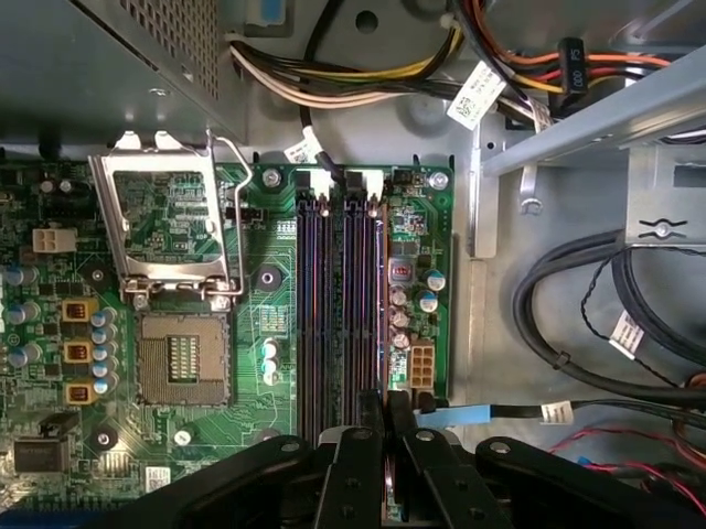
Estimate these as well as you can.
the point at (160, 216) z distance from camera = 18.9cm
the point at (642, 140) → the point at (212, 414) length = 19.8cm
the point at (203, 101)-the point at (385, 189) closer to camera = The point at (203, 101)
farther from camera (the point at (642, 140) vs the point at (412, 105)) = The point at (412, 105)
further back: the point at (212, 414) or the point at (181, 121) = The point at (212, 414)
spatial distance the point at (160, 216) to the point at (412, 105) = 12.2cm
